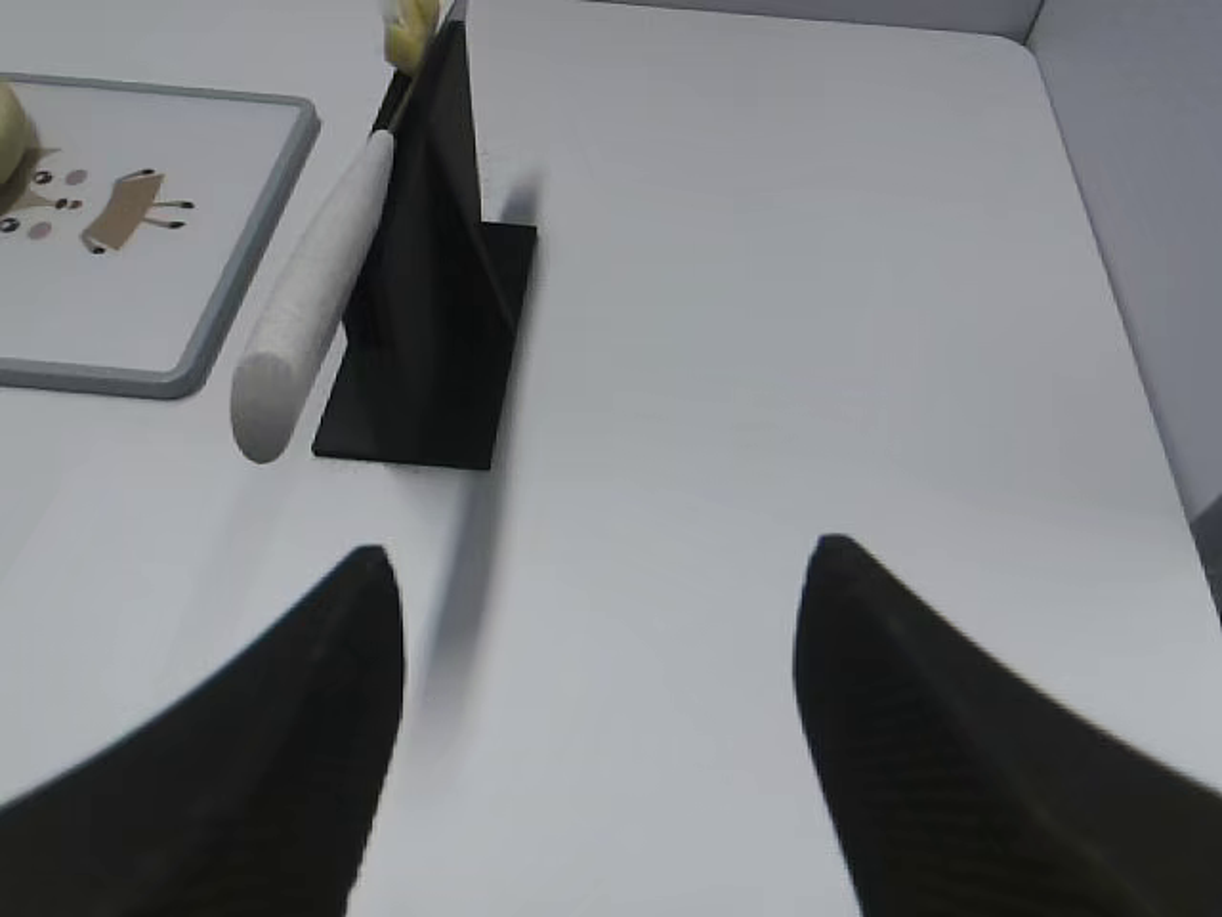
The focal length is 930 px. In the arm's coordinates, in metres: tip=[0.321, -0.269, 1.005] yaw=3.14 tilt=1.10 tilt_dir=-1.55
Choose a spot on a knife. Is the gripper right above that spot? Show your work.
Knife: pixel (306, 289)
Going straight down, the gripper lands: below the image
Offset right in the image ≈ -0.087 m
Offset up in the image ≈ 0.147 m
Image right, in the arm's axes = (cos(yaw), sin(yaw)) = (cos(3.14), sin(3.14)) = (-1.000, 0.002)
Image up, in the arm's axes = (-sin(yaw), cos(yaw)) = (-0.002, -1.000)
Move = offset right × image right + offset up × image up = -0.087 × (-1.000, 0.002) + 0.147 × (-0.002, -1.000) = (0.087, -0.147) m
Goal = tip + move = (0.321, -0.269) + (0.087, -0.147) = (0.408, -0.416) m
Length of the move = √(0.087² + (-0.147)²) = 0.171 m
Lined up (within 0.02 m)? 0.171 ≥ 0.02, so no
